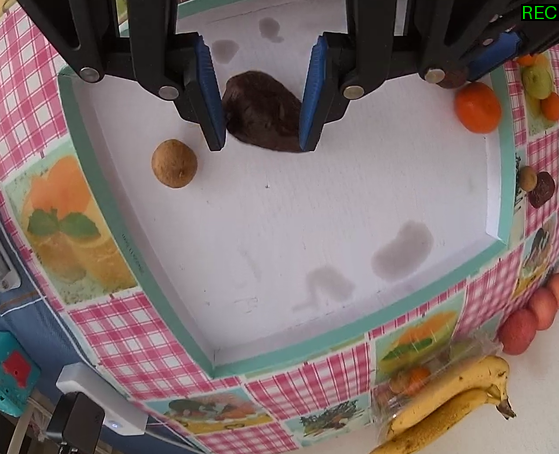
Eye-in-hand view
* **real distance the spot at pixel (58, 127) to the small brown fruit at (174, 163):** 9.6 centimeters.
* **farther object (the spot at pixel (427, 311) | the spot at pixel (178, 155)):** The spot at pixel (427, 311).
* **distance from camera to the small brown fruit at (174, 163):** 12.7 centimeters.
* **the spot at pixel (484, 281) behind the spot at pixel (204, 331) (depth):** 4.6 centimeters.
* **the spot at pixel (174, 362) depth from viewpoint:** 20.3 centimeters.
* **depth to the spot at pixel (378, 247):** 19.2 centimeters.
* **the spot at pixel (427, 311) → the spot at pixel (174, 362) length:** 24.1 centimeters.
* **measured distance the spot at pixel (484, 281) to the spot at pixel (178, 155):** 32.4 centimeters.
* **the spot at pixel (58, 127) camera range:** 12.3 centimeters.
